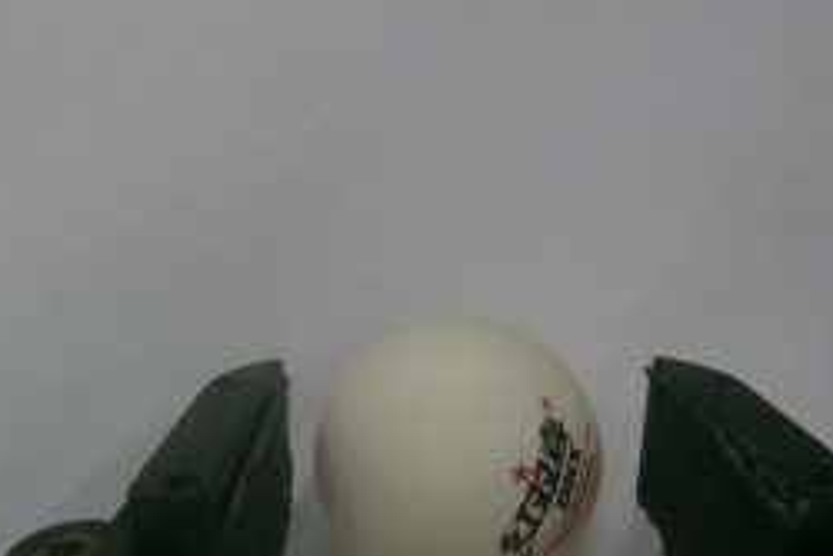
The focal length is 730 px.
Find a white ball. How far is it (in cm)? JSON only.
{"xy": [458, 451], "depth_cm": 7.8}
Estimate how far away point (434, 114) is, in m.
0.187
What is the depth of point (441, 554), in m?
0.080
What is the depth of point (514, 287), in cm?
15.3
